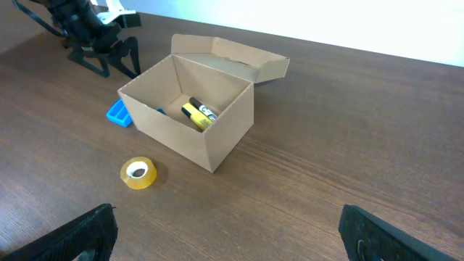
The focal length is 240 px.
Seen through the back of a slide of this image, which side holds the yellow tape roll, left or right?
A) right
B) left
A) right
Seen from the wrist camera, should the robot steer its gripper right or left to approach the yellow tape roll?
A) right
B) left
B) left
